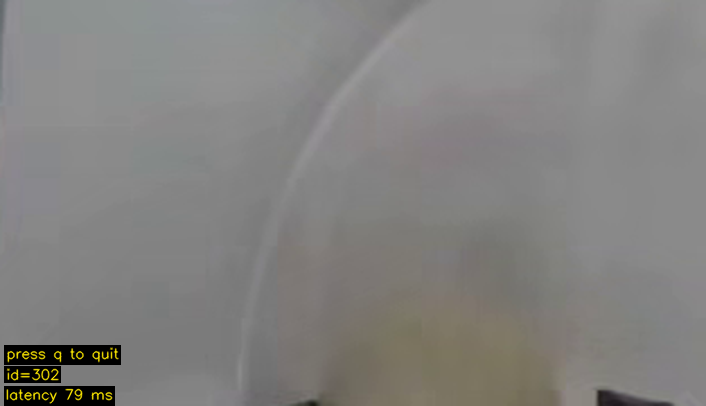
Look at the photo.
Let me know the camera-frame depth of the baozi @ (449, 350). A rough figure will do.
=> about 24 centimetres
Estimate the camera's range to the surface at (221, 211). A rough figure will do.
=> about 24 centimetres
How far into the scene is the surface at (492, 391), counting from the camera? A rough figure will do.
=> about 24 centimetres
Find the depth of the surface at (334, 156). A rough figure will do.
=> about 23 centimetres
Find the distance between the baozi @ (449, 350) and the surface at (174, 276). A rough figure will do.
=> about 9 centimetres
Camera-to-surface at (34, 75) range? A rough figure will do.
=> about 24 centimetres
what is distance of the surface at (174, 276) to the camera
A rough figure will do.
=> about 24 centimetres
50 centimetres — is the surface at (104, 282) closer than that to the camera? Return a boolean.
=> true
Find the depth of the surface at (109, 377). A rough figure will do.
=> about 24 centimetres
